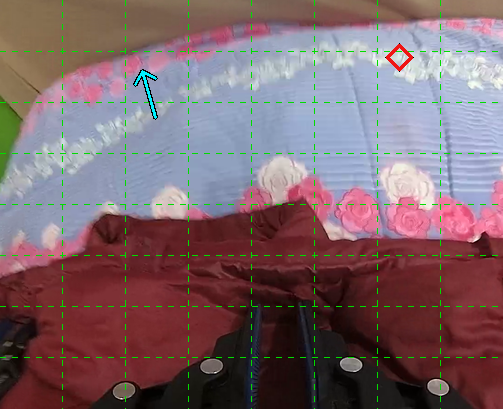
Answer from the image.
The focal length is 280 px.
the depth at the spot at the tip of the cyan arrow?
37.2 cm
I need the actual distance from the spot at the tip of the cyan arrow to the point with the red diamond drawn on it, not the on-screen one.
34.7 cm
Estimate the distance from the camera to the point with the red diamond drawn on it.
22.5 cm
